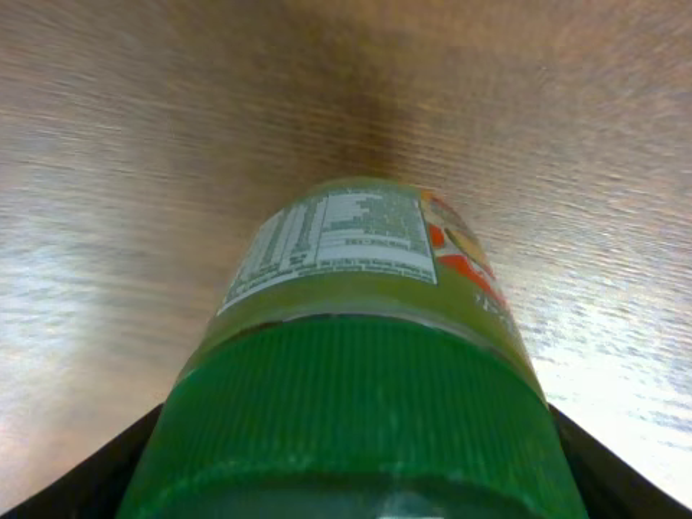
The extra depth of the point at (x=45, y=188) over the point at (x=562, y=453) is ten centimetres.
